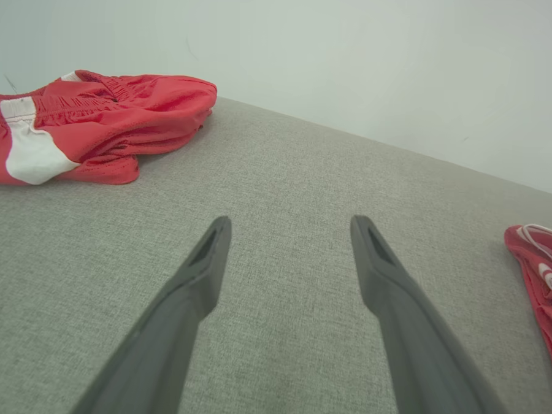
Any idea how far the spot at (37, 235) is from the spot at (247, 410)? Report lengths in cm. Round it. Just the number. 18
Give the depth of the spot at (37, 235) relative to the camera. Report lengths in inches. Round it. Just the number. 8
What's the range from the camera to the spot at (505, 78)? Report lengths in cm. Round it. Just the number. 51
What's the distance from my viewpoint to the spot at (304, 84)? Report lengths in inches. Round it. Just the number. 23
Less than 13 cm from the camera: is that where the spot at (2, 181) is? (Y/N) N
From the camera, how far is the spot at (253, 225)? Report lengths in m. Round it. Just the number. 0.23
